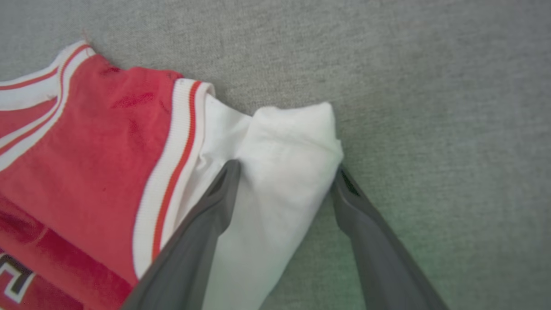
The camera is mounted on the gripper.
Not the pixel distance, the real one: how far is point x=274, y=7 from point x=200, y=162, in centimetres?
8.0 centimetres
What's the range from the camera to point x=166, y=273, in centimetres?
5.9 centimetres
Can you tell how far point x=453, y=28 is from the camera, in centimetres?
8.8 centimetres
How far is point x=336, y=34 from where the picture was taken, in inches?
3.8 inches
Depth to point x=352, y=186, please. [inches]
3.3 inches
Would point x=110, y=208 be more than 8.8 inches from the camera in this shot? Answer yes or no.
no
